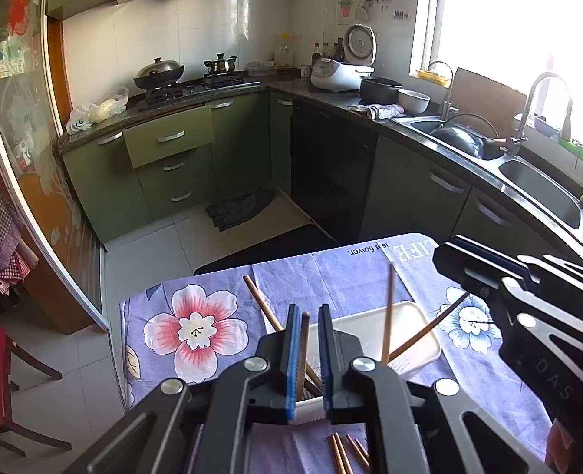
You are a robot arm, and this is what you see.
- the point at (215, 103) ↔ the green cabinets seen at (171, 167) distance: 0.45 meters
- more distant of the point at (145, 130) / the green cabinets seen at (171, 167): The green cabinets seen at (171, 167)
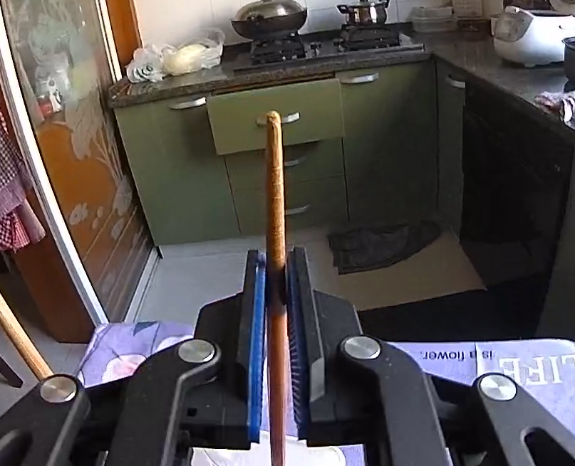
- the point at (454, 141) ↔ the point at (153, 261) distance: 1.41 meters
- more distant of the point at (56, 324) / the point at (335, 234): The point at (335, 234)
